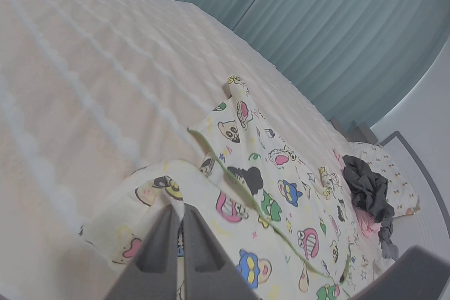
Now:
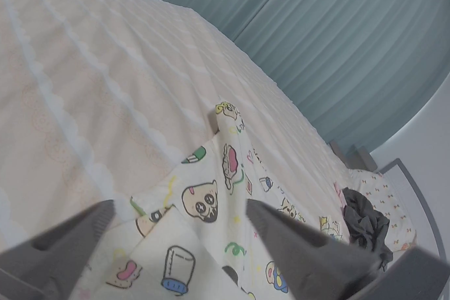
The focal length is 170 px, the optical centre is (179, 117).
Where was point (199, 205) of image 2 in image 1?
[228, 132]
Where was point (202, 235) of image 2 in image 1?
[233, 149]
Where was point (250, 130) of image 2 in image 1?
[254, 98]
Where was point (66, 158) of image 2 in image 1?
[147, 105]
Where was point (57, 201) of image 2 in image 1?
[148, 126]
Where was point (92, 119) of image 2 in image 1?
[154, 85]
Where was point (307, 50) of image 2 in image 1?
[302, 34]
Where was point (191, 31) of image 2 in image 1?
[196, 24]
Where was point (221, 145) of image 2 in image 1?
[234, 103]
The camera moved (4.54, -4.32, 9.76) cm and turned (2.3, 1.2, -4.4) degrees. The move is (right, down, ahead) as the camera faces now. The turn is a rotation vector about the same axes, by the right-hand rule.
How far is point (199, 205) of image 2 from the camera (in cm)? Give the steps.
Match in image 1: (228, 132)
Lens distortion: too large to triangulate
Depth by eye ≈ 14.5 cm
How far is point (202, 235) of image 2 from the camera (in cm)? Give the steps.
Match in image 1: (233, 149)
Lens distortion: too large to triangulate
Depth by eye ≈ 12.8 cm
